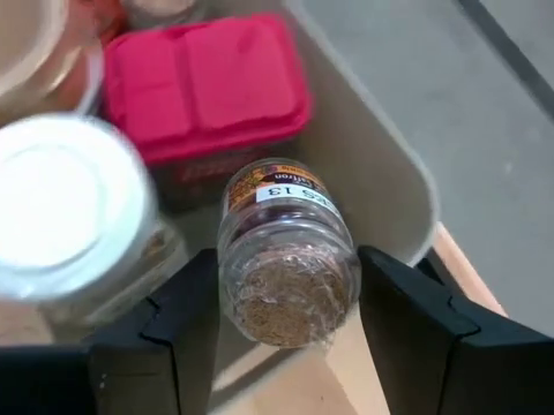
Query: Give the depth of the spot at pixel x=336, y=28 relative to the camera. Measure in centimetres. Round it. Return JSON.
Result: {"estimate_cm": 127}
Query: please estimate depth for the spot at pixel x=219, y=134
Measure in centimetres. Round it. Return JSON.
Result: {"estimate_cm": 12}
Query: distance camera the spot at pixel x=516, y=295
Measure in centimetres. Round it. Return JSON.
Result: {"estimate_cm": 112}
Query: Is the spot at pixel x=425, y=111 more remote from the camera than the spot at pixel x=210, y=127? Return JSON.
Result: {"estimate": true}
